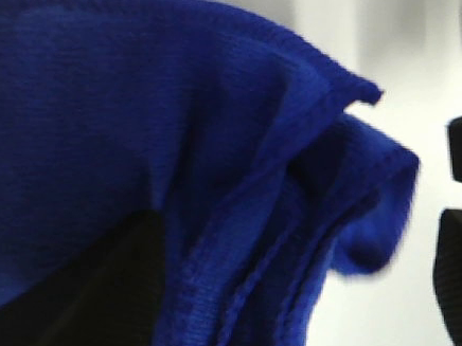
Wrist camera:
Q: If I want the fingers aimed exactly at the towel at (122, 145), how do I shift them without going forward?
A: left: 1.6 inches and up: 0.9 inches
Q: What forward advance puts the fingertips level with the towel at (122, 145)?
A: ~0.3 inches
